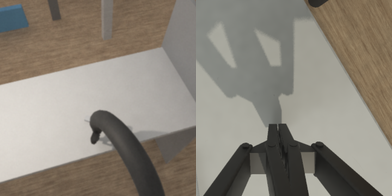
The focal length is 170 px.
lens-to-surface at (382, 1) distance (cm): 100.8
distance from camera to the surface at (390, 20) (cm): 104.5
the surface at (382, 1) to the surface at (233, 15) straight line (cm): 112.1
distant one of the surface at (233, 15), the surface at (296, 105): surface at (296, 105)
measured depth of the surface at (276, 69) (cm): 13.0
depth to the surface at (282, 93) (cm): 13.6
